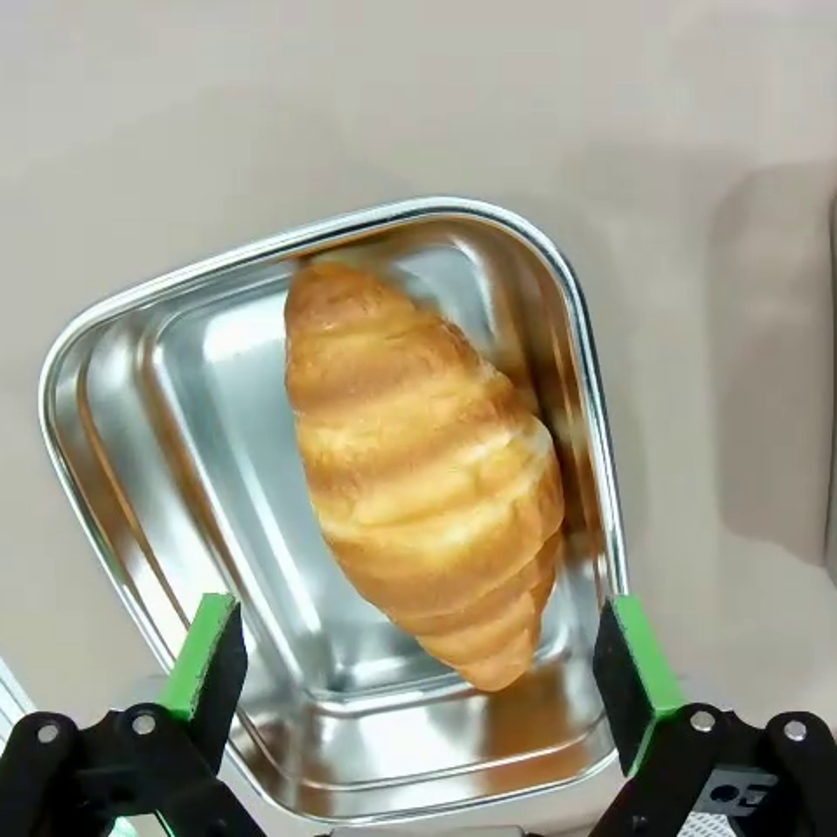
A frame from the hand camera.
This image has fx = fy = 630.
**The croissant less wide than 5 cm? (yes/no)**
no

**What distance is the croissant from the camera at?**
Around 15.3 cm.

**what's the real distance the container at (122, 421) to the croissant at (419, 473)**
Roughly 8.3 cm.

